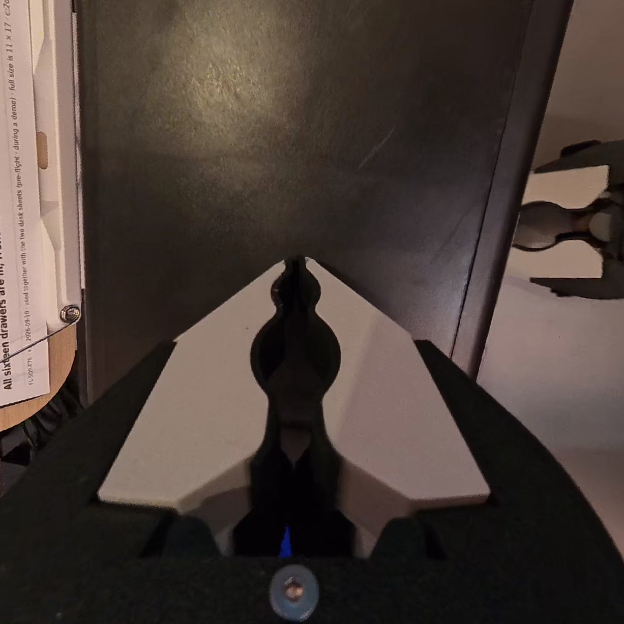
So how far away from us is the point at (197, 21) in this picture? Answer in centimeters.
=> About 13.3 centimeters
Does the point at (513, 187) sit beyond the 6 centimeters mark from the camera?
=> Yep
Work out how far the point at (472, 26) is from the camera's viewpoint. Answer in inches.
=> About 5.1 inches
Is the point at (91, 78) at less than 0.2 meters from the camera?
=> Yep
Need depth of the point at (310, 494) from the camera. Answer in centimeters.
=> About 14.9 centimeters
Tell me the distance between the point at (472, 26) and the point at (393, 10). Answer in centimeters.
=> About 2.5 centimeters
